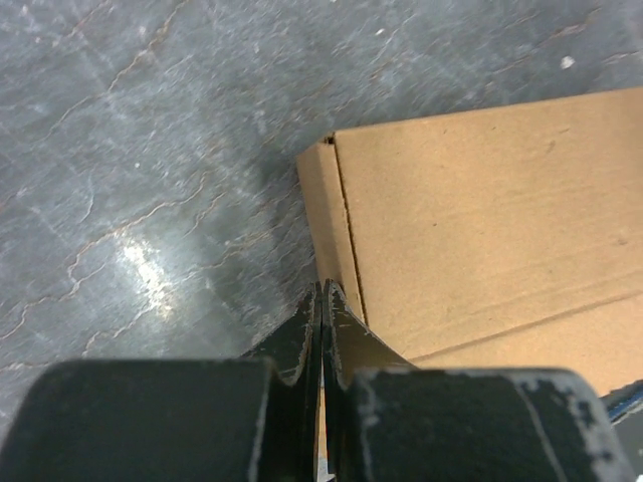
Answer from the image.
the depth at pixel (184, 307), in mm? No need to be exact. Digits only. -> 176
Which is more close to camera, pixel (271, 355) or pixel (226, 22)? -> pixel (271, 355)
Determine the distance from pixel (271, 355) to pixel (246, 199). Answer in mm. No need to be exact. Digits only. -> 110
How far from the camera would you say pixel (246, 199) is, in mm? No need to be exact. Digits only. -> 179
